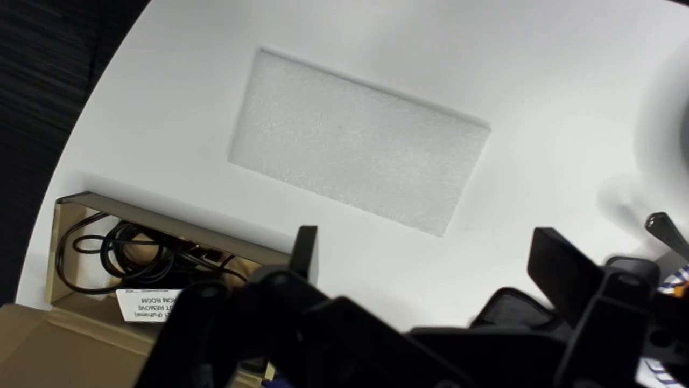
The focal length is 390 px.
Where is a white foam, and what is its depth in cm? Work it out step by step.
Location: (357, 144)
Endpoints: (243, 104), (465, 182)
Size in the image = sqrt((465 - 243)^2 + (182 - 104)^2) = 235 px
Physical size ≈ 23.2 cm
Distance = focal length * physical size / size in the image = 390 * 23.2 / 235 = 38.5 cm
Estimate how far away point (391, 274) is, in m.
0.41
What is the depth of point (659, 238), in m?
0.34
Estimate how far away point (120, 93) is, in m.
0.41
